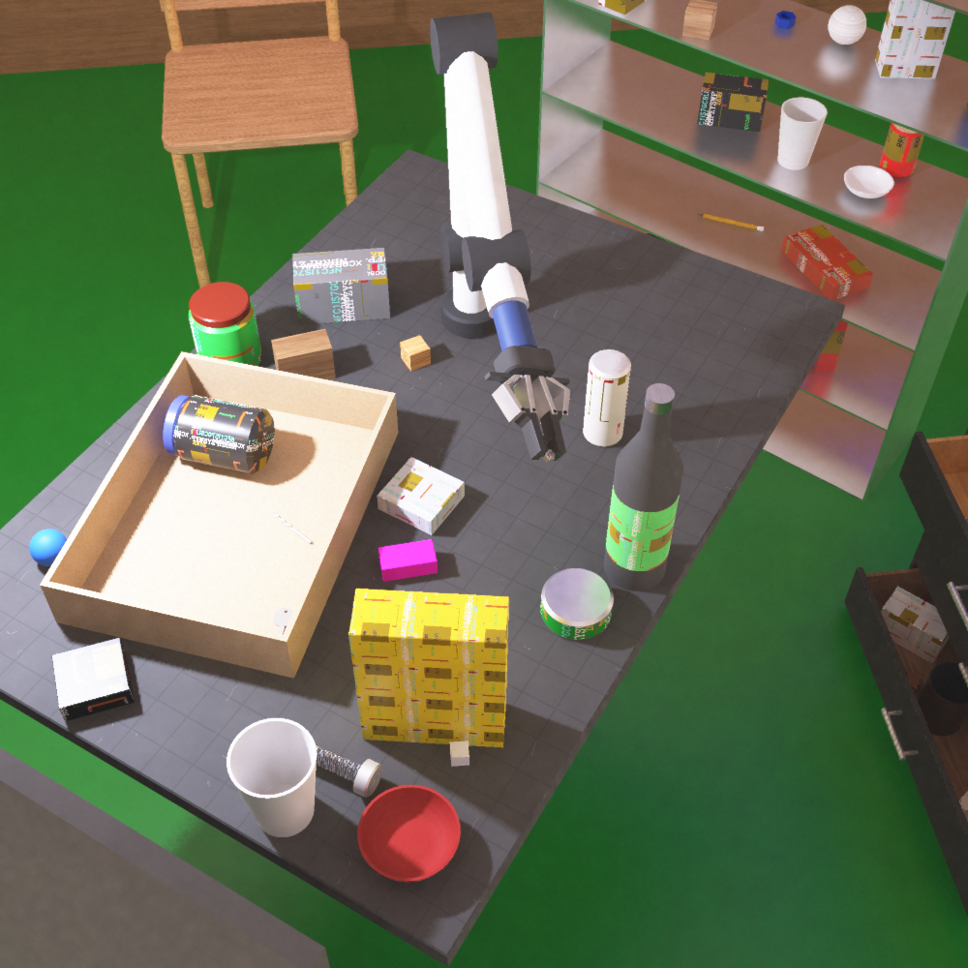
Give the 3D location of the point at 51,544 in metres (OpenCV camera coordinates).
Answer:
(-0.522, 0.073, 1.554)

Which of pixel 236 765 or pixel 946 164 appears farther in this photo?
pixel 946 164

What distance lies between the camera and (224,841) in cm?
227.2

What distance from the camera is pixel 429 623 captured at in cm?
128.0

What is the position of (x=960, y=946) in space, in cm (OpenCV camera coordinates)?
(79.7, 77.3, 215.3)

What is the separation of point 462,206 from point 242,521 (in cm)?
50.5

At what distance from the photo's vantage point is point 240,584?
1.56 meters

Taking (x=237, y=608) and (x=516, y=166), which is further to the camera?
(x=516, y=166)

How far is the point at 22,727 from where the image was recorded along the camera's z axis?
7.941 feet

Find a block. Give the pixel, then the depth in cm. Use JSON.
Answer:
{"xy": [459, 753], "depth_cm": 139.4}

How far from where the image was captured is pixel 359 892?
1.31 m

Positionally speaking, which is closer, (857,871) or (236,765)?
(236,765)

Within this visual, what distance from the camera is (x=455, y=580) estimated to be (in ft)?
5.15

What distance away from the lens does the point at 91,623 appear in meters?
1.51

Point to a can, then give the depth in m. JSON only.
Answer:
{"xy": [606, 397], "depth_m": 1.641}

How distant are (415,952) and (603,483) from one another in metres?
0.95

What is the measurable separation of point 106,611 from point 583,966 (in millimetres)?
1098

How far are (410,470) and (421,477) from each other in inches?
0.71

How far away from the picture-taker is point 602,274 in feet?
6.39
